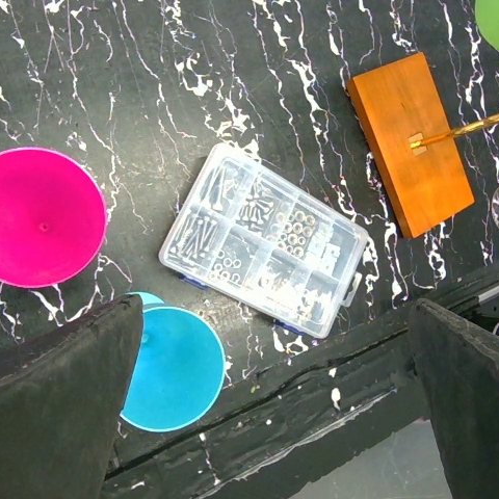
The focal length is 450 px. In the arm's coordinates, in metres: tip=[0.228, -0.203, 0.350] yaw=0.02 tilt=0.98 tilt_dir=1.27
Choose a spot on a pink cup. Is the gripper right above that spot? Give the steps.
Pink cup: pixel (30, 203)
Going straight down, the gripper lands at: (134, 280)
Error right in the picture ≈ -0.088 m
Error up in the picture ≈ 0.060 m
Picture right, in the arm's axes = (cos(yaw), sin(yaw)) = (cos(0.02), sin(0.02)) = (1.000, 0.020)
Picture up, in the arm's axes = (-sin(yaw), cos(yaw)) = (-0.020, 1.000)
Move = error right × picture right + error up × picture up = -0.088 × (1.000, 0.020) + 0.060 × (-0.020, 1.000) = (-0.089, 0.058) m
New position = tip + move = (0.228, -0.203) + (-0.089, 0.058) = (0.139, -0.145) m
Distance to move = √((-0.089)² + 0.058²) = 0.106 m
Lined up (within 0.02 m)? 0.106 ≥ 0.02, so no
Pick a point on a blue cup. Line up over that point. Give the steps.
Blue cup: pixel (177, 379)
Going straight down, the gripper lands at: (134, 280)
Error right in the picture ≈ 0.014 m
Error up in the picture ≈ -0.070 m
Picture right, in the arm's axes = (cos(yaw), sin(yaw)) = (cos(0.02), sin(0.02)) = (1.000, 0.020)
Picture up, in the arm's axes = (-sin(yaw), cos(yaw)) = (-0.020, 1.000)
Move = error right × picture right + error up × picture up = 0.014 × (1.000, 0.020) + (-0.070) × (-0.020, 1.000) = (0.015, -0.070) m
New position = tip + move = (0.228, -0.203) + (0.015, -0.070) = (0.243, -0.273) m
Distance to move = √(0.015² + (-0.070)²) = 0.072 m
Lined up to begin with (within 0.02 m)? 0.072 ≥ 0.02, so no
